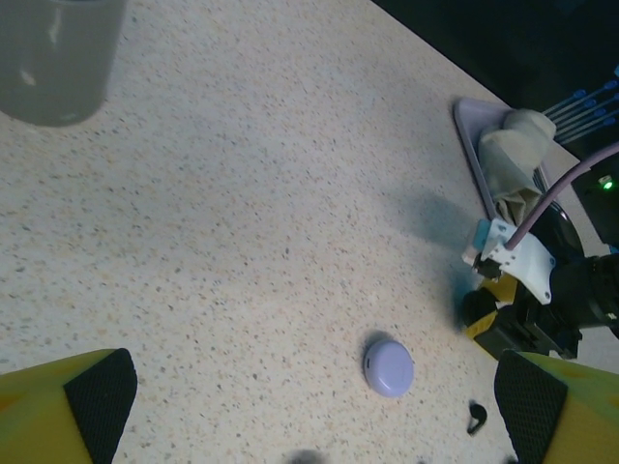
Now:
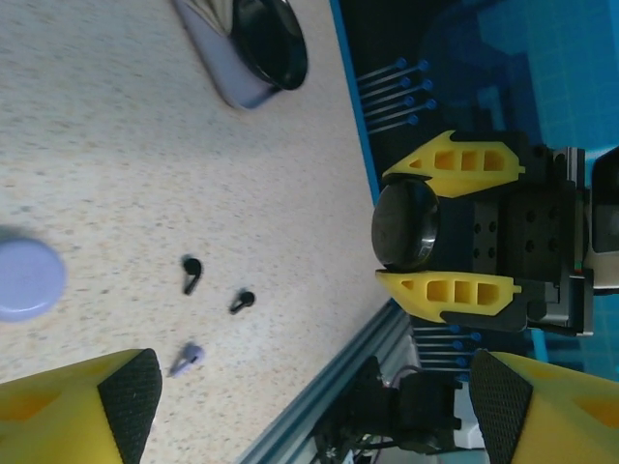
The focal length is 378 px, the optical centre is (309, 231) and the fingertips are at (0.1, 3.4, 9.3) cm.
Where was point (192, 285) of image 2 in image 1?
[476, 429]
